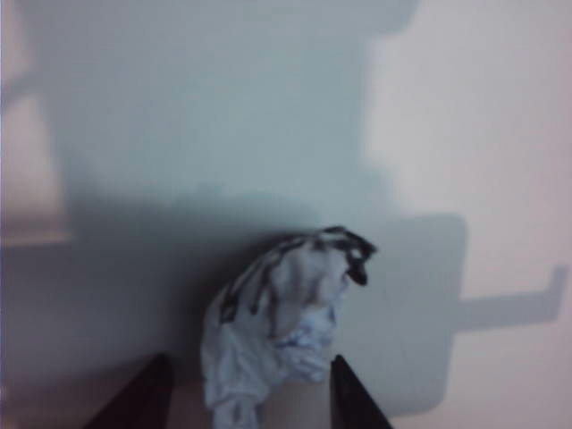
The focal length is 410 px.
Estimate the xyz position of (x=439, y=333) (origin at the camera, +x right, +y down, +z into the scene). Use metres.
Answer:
(0.044, 0.036, 0.121)

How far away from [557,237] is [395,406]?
0.229ft

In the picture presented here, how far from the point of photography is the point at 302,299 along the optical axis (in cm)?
8.3

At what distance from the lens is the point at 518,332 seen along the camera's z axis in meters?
0.126

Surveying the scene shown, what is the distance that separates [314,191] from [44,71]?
6.6cm

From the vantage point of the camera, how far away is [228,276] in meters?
0.106

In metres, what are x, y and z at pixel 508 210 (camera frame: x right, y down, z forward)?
(0.060, -0.001, 0.114)

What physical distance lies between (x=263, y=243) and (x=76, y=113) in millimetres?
52

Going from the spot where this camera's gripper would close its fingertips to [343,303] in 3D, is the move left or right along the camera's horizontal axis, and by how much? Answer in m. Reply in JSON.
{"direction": "right", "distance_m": 0.024}

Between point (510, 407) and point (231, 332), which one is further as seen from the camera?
point (510, 407)

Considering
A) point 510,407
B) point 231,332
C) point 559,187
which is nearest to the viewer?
point 231,332

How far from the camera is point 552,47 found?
10.3 cm

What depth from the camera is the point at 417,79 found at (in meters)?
0.100

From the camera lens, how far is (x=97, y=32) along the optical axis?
0.285 feet

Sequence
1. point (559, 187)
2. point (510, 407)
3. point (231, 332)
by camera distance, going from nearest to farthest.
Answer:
point (231, 332) < point (559, 187) < point (510, 407)

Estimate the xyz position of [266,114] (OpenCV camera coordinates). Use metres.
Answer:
(-0.006, -0.023, 0.096)

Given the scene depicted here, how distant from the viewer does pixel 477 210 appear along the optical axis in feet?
0.368

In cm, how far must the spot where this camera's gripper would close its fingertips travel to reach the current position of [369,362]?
4.1

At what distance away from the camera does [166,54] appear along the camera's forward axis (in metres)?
0.090

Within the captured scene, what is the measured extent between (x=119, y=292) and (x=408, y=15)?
3.82 inches

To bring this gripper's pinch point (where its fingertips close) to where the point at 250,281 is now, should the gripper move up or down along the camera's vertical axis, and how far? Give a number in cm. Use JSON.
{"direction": "up", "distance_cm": 2.2}

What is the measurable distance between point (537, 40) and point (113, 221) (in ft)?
0.373

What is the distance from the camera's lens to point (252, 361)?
0.088 meters

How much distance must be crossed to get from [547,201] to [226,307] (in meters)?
0.093

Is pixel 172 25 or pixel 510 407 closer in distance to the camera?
pixel 172 25

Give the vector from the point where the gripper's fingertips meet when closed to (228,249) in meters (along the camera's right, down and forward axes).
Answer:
(-0.007, -0.028, 0.008)
